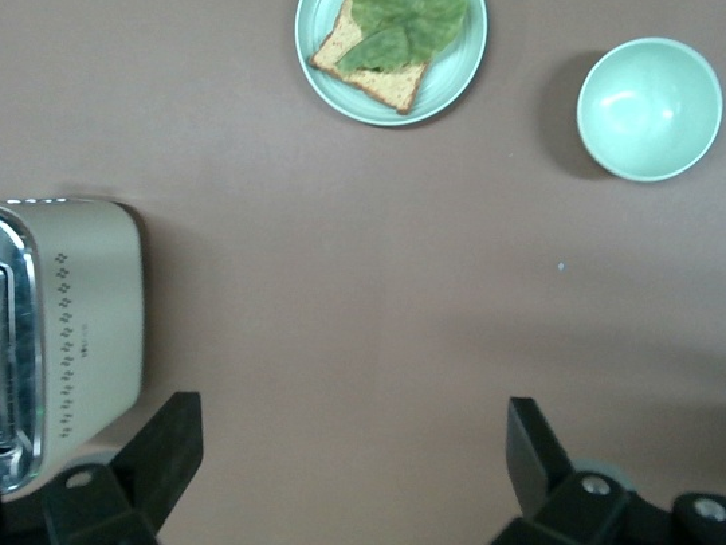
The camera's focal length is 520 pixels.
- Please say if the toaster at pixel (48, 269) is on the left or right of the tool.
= left
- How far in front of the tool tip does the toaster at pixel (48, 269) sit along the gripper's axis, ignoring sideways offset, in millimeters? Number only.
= 274
